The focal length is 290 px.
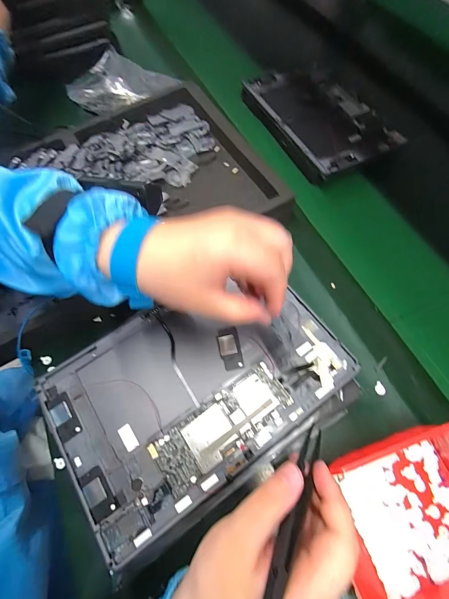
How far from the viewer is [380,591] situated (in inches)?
9.25

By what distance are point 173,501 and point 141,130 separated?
1.565 feet

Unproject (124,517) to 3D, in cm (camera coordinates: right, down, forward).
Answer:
(-7.8, 16.9, 22.7)

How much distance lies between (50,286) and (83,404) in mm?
112

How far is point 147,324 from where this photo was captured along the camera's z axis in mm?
297

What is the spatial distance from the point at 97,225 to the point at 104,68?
0.553 meters

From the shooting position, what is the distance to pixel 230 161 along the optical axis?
42.4 centimetres

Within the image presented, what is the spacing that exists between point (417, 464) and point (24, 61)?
841 mm

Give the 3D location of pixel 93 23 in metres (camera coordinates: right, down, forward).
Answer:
(-0.234, -0.493, 0.521)

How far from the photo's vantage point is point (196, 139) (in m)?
0.442

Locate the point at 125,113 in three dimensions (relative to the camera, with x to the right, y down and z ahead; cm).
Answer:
(-15.5, -29.1, 45.5)

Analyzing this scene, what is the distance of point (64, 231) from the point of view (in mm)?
189

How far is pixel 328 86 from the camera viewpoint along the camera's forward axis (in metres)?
0.475

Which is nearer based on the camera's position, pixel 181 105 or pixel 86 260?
pixel 86 260

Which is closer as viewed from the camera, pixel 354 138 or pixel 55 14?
pixel 354 138

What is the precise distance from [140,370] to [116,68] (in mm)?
590

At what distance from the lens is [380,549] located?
9.82 inches

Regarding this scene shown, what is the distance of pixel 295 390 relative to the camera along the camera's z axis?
0.261 m

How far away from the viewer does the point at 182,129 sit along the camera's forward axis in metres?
0.444

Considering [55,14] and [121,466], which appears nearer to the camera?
[121,466]

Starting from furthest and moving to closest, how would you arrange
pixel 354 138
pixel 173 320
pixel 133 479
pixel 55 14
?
pixel 55 14 > pixel 354 138 > pixel 173 320 > pixel 133 479

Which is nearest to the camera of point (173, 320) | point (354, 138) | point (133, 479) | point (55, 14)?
point (133, 479)

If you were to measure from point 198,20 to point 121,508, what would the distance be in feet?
3.227
